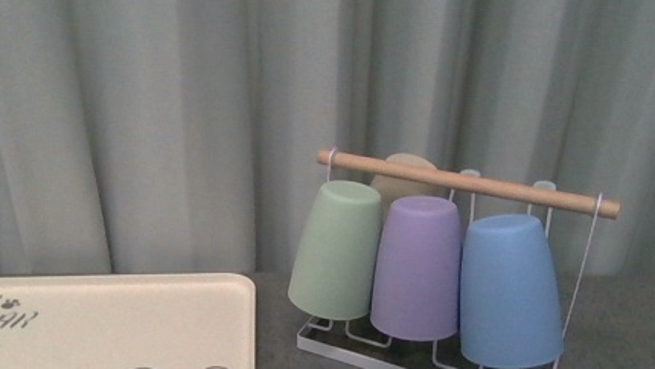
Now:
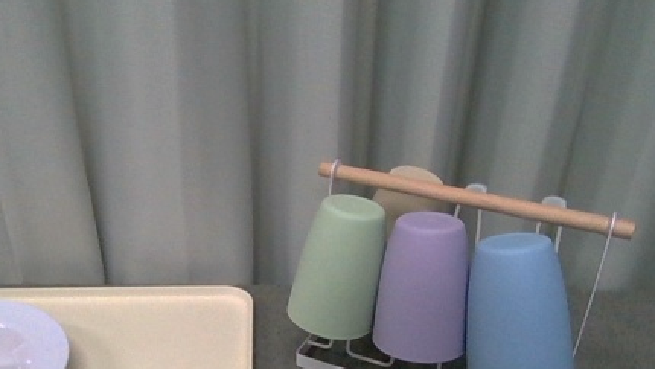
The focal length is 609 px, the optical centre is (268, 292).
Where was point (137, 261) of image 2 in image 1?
[143, 250]
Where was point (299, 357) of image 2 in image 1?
[300, 339]
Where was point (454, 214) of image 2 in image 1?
[448, 197]
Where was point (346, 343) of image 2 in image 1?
[345, 325]
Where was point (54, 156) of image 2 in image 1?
[61, 147]
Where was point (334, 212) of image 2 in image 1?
[332, 197]
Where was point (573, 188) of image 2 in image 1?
[566, 175]
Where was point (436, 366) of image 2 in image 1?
[432, 345]
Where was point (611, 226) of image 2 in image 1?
[597, 206]
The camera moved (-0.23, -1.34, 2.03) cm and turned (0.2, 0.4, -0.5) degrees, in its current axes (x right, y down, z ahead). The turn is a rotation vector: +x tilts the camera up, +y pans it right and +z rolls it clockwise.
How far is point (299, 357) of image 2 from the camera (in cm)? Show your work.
Match in image 1: (300, 339)
Lens distortion: small
With the camera's turn undone = (300, 339) rotated by (-0.2, -0.4, 0.5) degrees = (295, 341)
Shift in y = 341 - 357 = -16 px
Pixels from centre = 341 - 292 = 49 px
Depth = (focal length * move down - pixels from centre * move ahead) / shift = (609 * (-1.34) - 49 * 2.03) / (-16) = (-816.06 - 99.47) / (-16) = -915.53 / (-16) = 57.2 cm
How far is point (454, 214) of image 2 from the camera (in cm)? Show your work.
Match in image 1: (448, 197)
Lens distortion: small
With the camera's turn undone = (448, 197) rotated by (-0.2, -0.4, 0.5) degrees = (444, 201)
Shift in y = 201 - 214 = -13 px
Pixels from centre = 201 - 292 = -91 px
Depth = (focal length * move down - pixels from centre * move ahead) / shift = (609 * (-1.34) - (-91) * 2.03) / (-13) = (-816.06 - (-184.73)) / (-13) = -631.33 / (-13) = 48.6 cm
